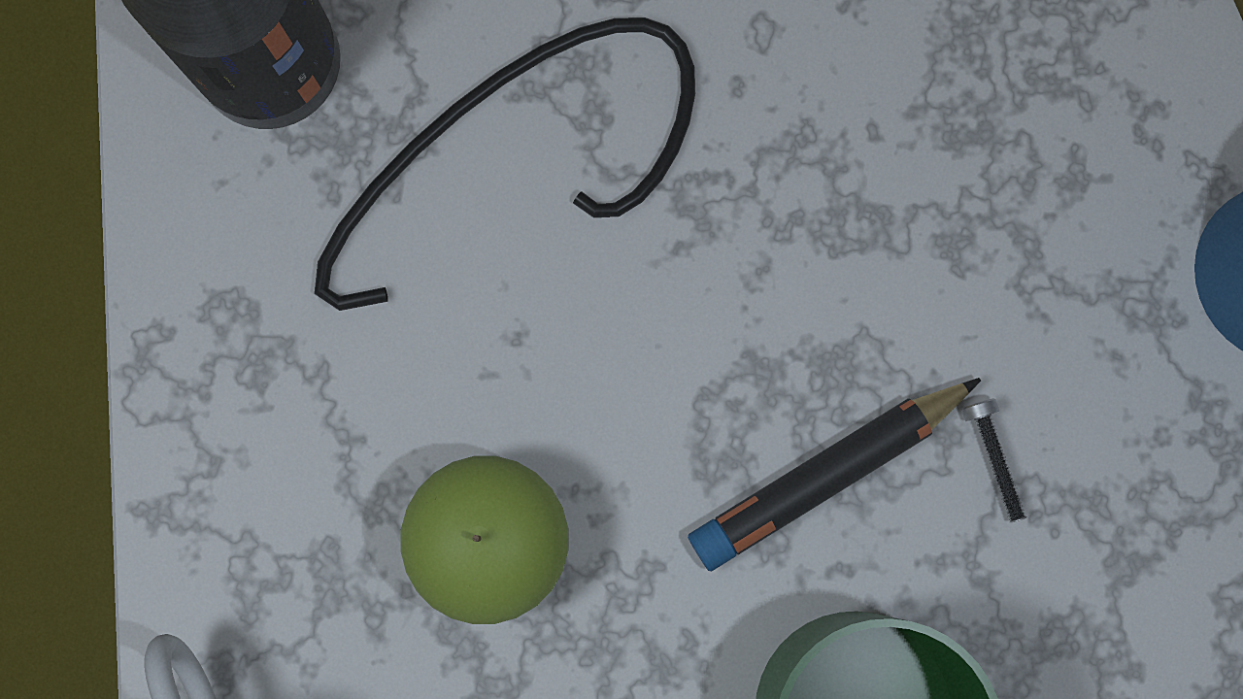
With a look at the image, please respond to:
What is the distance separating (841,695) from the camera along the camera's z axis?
2.082 feet

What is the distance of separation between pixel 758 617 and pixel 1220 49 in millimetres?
329

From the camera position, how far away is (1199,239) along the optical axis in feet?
2.18

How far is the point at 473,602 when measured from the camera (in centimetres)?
59.0

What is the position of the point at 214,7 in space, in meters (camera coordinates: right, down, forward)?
(-0.149, -0.125, 0.549)

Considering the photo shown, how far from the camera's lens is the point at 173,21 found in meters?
0.55

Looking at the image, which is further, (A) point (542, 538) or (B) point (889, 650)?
(B) point (889, 650)

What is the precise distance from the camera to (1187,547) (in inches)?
25.49

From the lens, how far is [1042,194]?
0.67 metres

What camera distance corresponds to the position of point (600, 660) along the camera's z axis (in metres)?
0.64

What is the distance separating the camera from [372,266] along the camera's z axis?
0.66 meters

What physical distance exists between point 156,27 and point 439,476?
0.20 meters

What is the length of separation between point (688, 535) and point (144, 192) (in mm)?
284

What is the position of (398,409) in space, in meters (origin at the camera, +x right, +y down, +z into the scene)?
(-0.097, 0.026, 0.655)

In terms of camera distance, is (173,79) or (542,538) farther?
(173,79)

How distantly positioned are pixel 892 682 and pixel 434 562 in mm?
202

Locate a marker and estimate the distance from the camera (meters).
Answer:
[823,476], 0.633 meters
